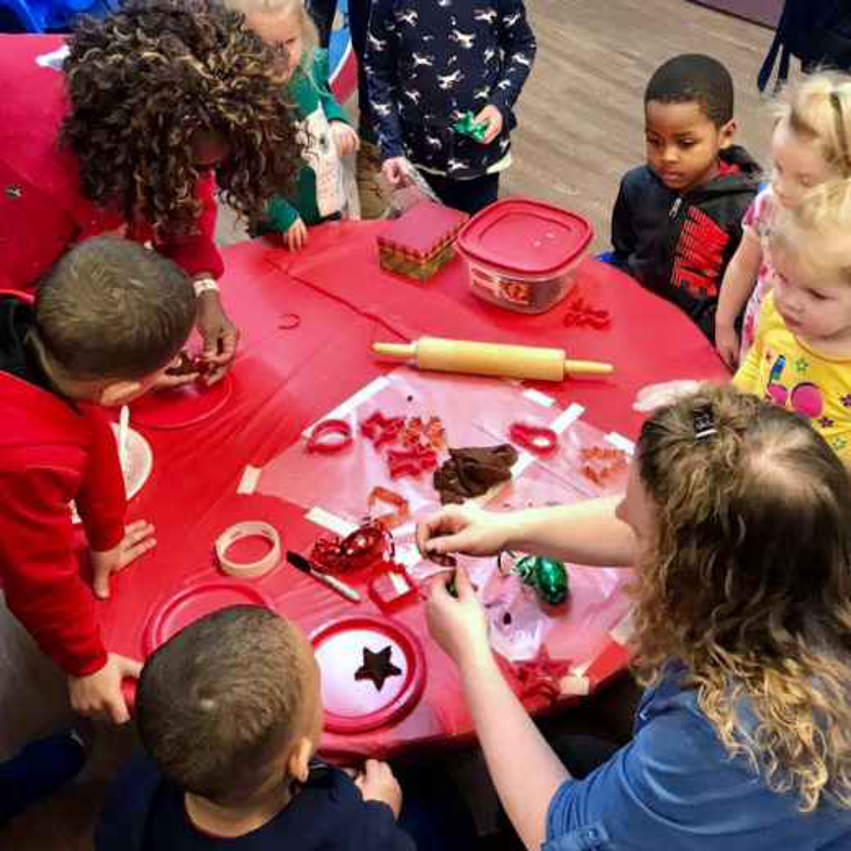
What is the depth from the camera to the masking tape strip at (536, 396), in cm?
162.4
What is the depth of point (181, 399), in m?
1.631
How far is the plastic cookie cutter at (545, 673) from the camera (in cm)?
122.0
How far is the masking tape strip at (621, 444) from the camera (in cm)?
153.5
